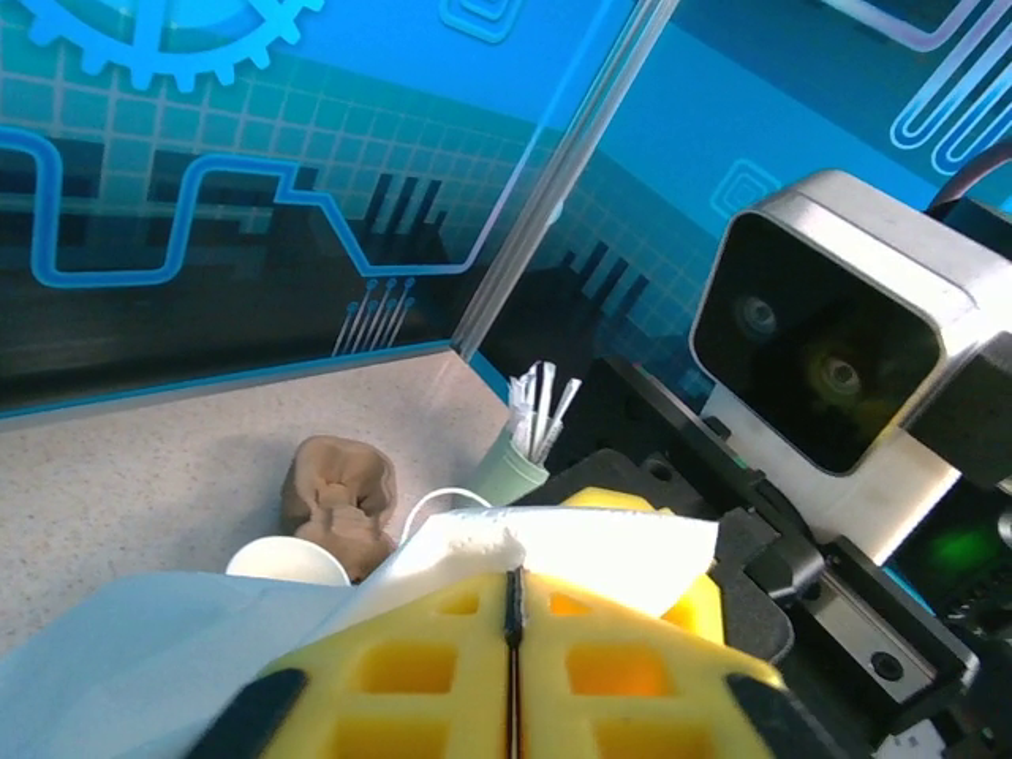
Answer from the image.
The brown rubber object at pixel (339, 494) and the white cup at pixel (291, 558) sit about 7.8in from each other.
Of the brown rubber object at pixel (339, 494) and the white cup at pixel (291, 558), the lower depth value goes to the white cup.
